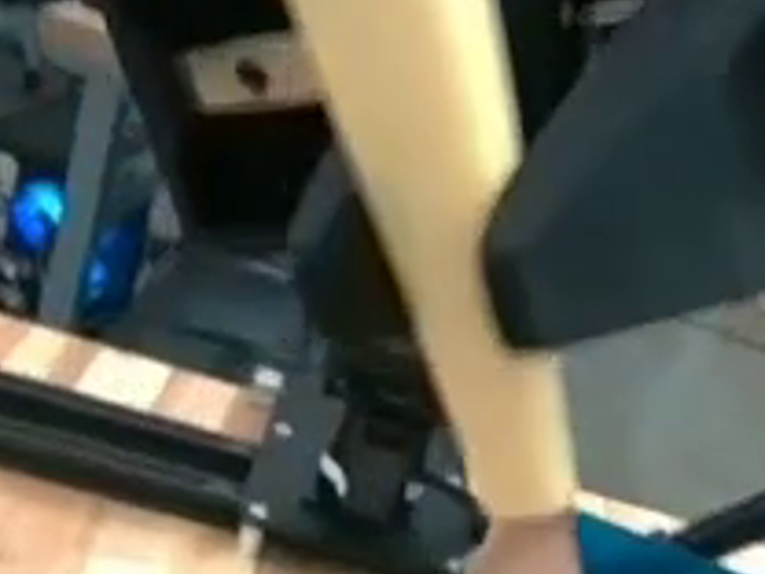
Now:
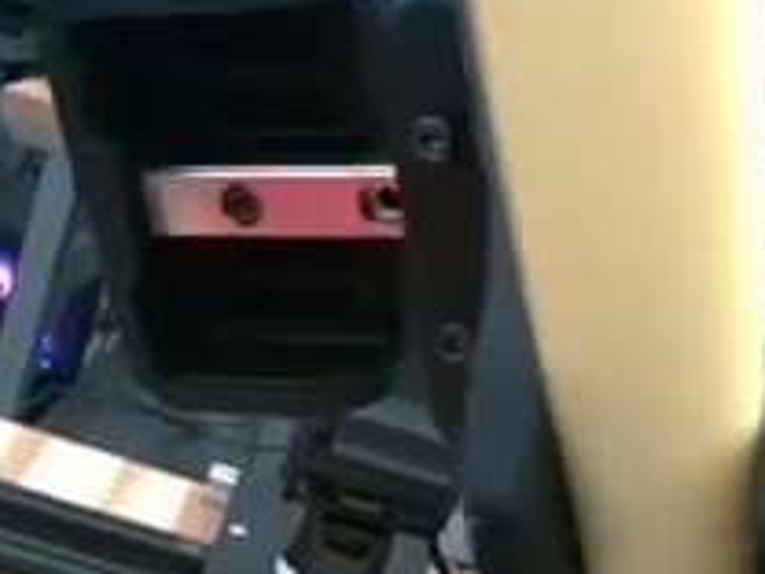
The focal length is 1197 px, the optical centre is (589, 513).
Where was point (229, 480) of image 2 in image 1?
[274, 384]
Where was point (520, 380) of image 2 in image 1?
moved
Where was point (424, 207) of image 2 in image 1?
hidden
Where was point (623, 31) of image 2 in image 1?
moved
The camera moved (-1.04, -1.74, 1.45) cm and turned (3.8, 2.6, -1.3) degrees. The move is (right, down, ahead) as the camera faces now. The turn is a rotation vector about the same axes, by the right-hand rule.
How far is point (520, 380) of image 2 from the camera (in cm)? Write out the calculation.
Match in image 1: it moved, so can't triangulate
Depth: about 9.0 cm
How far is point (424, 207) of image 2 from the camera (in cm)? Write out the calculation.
Match in image 1: hidden, so can't triangulate
Depth: about 14.7 cm
